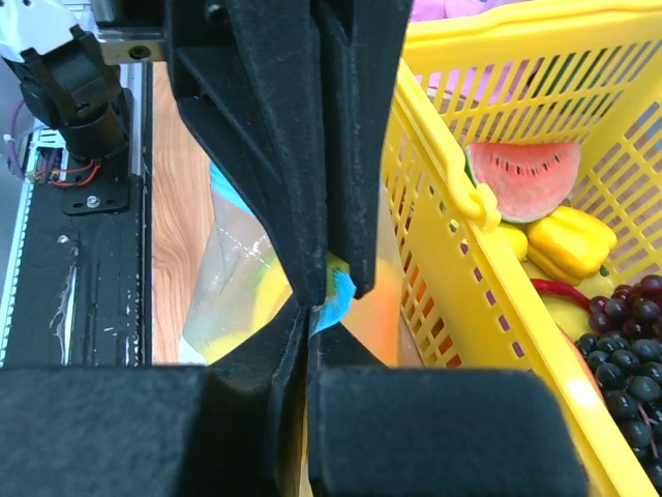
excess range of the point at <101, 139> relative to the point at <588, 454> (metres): 0.291
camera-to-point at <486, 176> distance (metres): 0.380
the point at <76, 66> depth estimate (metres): 0.375
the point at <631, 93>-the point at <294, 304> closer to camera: point at <294, 304>
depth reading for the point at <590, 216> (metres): 0.420
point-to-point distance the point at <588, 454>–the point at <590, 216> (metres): 0.331
